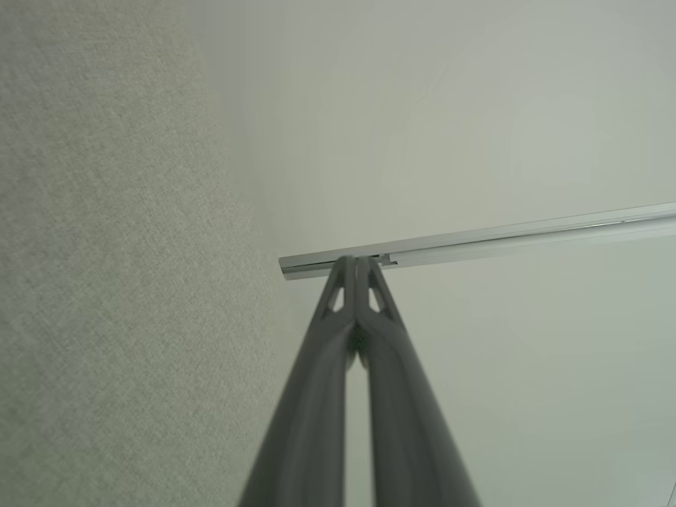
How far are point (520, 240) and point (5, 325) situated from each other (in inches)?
29.25

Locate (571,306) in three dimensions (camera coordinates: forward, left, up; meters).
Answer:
(0.730, -0.517, -0.119)

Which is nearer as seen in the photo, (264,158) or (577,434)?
(264,158)

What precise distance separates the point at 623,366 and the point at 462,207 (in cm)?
56.6

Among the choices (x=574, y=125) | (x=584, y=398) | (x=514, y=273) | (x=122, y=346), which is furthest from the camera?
(x=584, y=398)

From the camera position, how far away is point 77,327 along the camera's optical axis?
17.1 centimetres

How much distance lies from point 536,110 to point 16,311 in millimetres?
705

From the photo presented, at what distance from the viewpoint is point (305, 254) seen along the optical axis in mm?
763

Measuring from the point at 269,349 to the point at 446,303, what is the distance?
0.523 meters

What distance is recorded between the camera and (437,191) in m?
0.666

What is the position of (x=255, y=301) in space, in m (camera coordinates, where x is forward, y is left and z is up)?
(0.348, 0.080, -0.047)

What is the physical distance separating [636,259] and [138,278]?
2.852 feet

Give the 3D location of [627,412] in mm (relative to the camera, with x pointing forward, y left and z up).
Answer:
(808, -727, -402)

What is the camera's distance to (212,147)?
0.319 meters

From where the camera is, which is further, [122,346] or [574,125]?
[574,125]

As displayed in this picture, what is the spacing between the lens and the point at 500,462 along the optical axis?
88.1 cm

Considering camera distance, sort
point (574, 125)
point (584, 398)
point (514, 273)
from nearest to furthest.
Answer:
point (574, 125) → point (514, 273) → point (584, 398)

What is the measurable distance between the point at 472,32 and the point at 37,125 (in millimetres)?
604

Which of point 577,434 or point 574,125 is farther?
point 577,434

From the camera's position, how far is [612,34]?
20.24 inches

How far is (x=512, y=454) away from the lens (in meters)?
0.873

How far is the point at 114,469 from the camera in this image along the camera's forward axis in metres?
0.178

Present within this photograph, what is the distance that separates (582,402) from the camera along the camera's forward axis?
2.672ft
